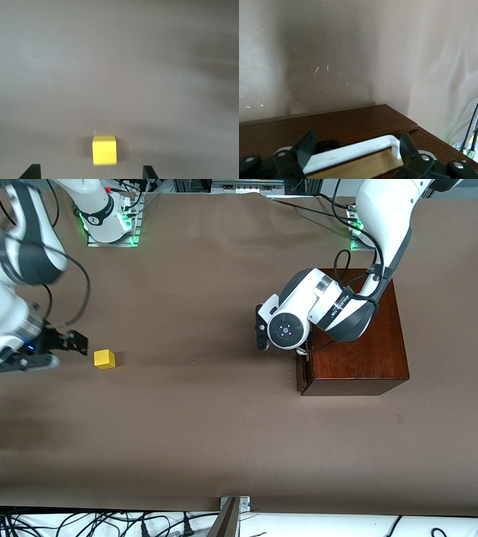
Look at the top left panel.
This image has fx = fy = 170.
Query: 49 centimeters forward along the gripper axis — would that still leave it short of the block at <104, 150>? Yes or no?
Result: no
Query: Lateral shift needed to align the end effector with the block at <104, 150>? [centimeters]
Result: 1.3 centimeters to the right, approximately.
